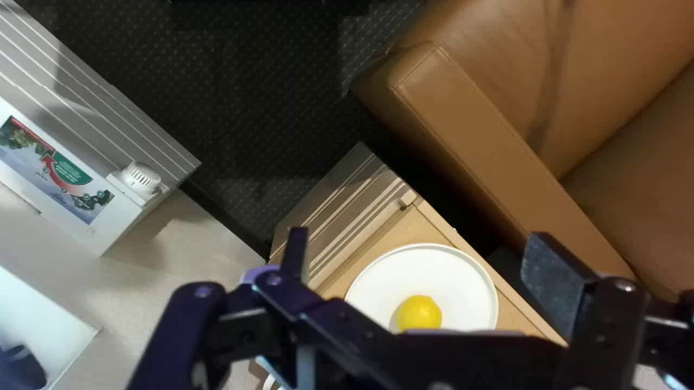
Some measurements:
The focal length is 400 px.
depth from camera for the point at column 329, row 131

132 centimeters

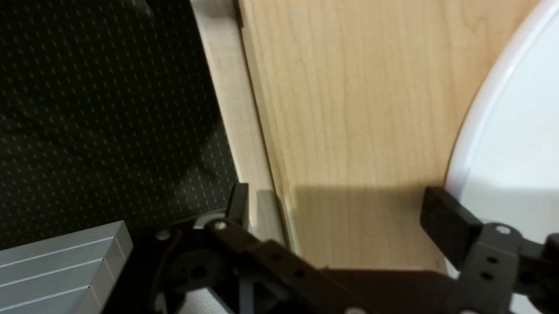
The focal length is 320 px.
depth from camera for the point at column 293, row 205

15 centimeters

